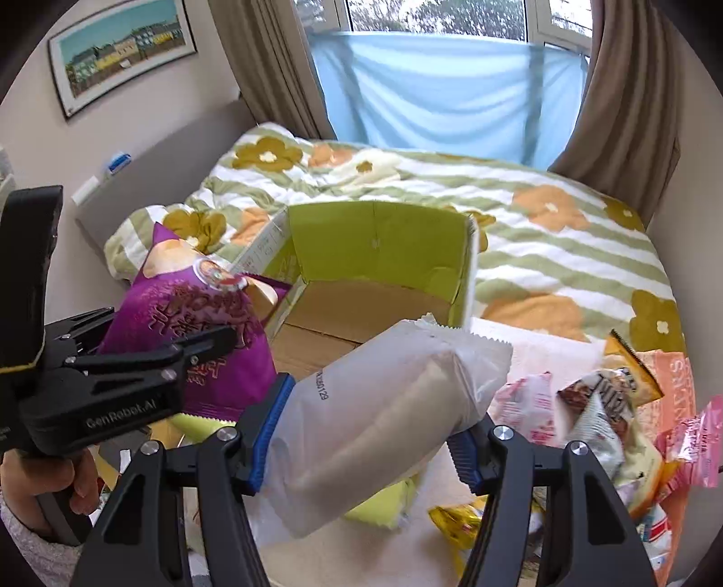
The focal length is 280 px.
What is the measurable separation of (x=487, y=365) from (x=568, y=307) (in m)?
0.59

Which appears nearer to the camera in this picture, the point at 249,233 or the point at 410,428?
the point at 410,428

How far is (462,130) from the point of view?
104.3 centimetres

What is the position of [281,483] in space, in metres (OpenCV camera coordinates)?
(-0.027, 0.058, 0.076)

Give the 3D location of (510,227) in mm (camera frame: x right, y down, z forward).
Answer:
(418, -228, 674)

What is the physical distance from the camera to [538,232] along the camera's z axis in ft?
2.13

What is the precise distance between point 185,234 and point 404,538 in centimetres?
93.7

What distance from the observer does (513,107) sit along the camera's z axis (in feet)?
2.79

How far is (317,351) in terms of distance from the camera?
1.150 feet

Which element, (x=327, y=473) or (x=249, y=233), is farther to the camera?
(x=249, y=233)

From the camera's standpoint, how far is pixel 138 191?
73.6cm

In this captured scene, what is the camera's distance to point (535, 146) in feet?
3.11

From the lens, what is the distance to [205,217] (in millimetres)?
794

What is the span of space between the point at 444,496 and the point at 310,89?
1495mm

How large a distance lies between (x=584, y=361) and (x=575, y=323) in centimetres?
27.6

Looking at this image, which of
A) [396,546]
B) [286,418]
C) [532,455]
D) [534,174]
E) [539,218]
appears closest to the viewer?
[532,455]

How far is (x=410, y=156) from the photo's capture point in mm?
943

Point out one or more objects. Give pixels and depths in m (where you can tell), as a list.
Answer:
- bag (241, 378)
- white wrapped snack pack (380, 416): 0.082 m
- bed (565, 235): 0.630 m
- box (375, 244): 0.346 m
